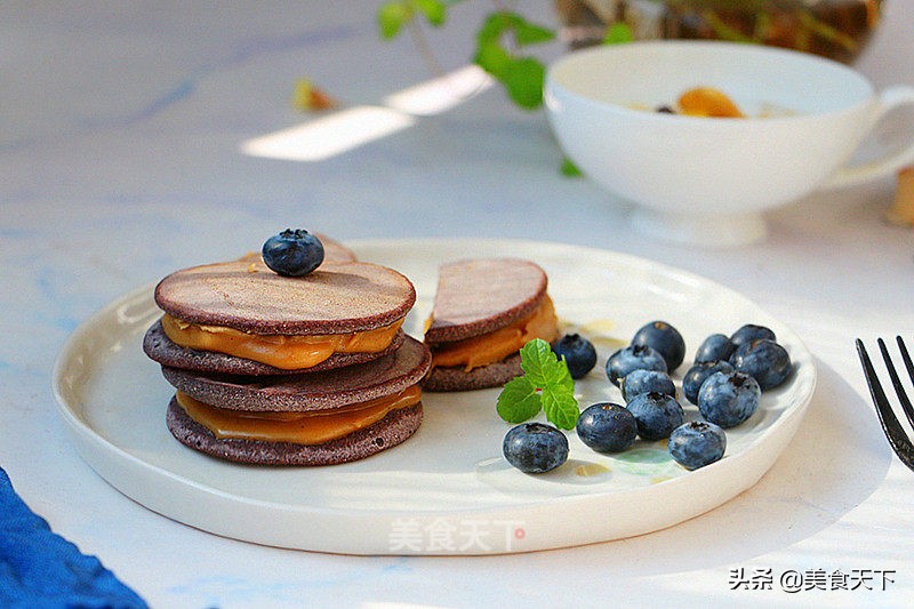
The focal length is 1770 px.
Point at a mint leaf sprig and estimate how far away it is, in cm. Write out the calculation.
Position in the image: (540, 389)
Endpoints: (532, 339), (546, 419)
Span in pixels = √((546 − 532)² + (419 − 339)²) = 81 px
Physical span ≈ 2.3 cm
Depth = focal length × physical span / span in pixels = 1770 × 2.3 / 81 = 50.3 cm
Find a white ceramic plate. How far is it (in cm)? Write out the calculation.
Position in the image: (448, 440)
Endpoints: (82, 451), (808, 400)
Span in pixels = √((808 − 82)² + (451 − 400)²) = 728 px
Physical span ≈ 19.3 cm
Depth = focal length × physical span / span in pixels = 1770 × 19.3 / 728 = 46.9 cm
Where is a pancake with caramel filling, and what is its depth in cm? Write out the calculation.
Position in the image: (278, 317)
Endpoints: (150, 328), (410, 307)
Span in pixels = √((410 − 150)² + (328 − 307)²) = 261 px
Physical span ≈ 7.0 cm
Depth = focal length × physical span / span in pixels = 1770 × 7.0 / 261 = 47.5 cm
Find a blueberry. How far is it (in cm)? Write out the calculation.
Position in the image: (293, 253)
Endpoints: (262, 253), (322, 251)
Span in pixels = √((322 − 262)² + (253 − 251)²) = 60 px
Physical span ≈ 1.7 cm
Depth = focal length × physical span / span in pixels = 1770 × 1.7 / 60 = 50.1 cm
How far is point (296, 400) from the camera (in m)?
0.47
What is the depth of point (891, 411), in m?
0.50
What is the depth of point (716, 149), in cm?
61.9
